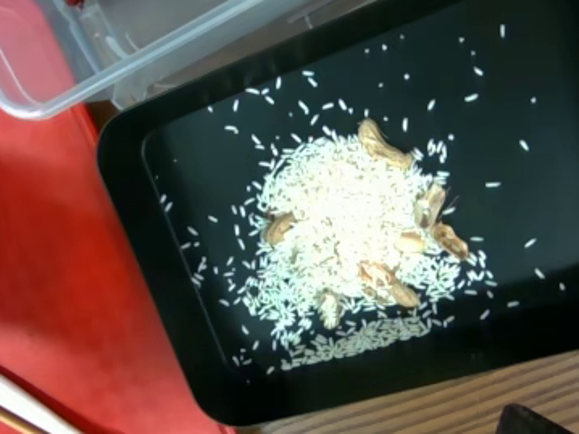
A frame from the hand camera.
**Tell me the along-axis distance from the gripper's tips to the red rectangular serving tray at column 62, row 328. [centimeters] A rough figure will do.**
22 cm

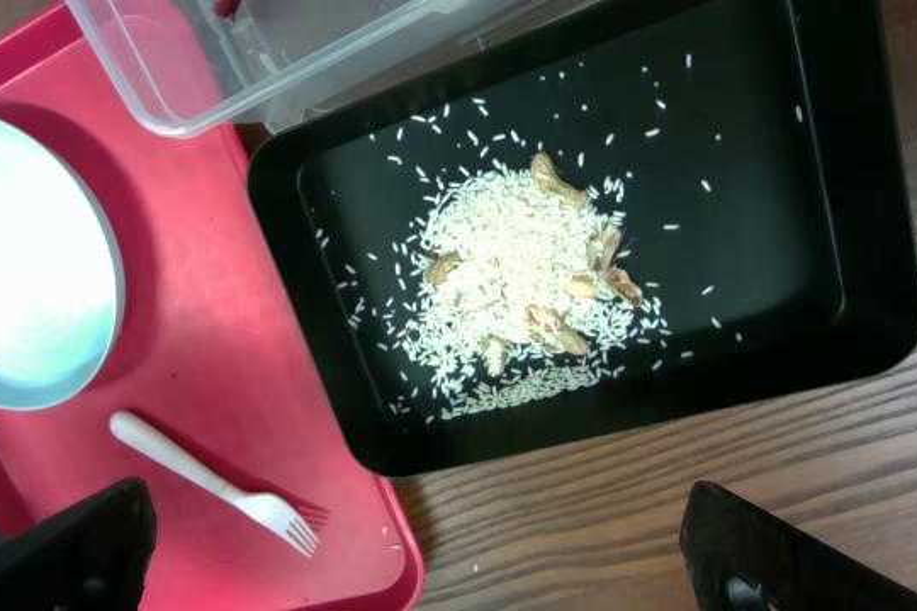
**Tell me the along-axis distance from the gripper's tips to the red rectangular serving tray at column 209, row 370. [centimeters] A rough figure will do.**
22 cm

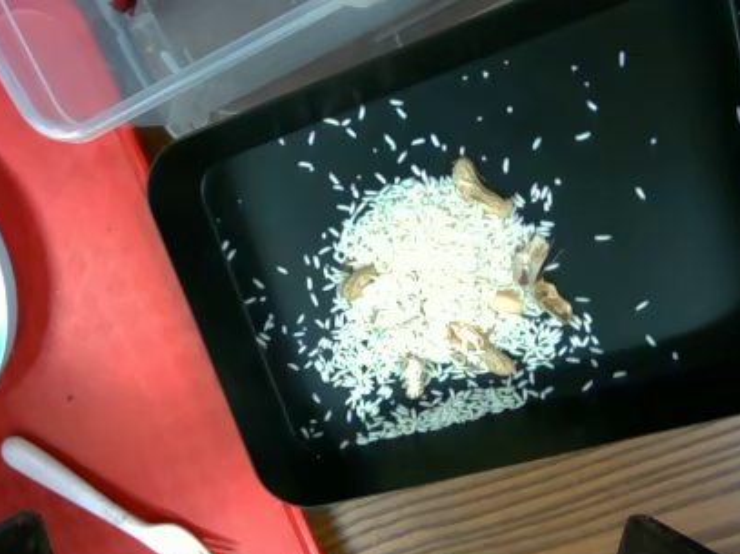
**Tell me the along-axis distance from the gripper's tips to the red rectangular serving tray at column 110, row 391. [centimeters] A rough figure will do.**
22 cm

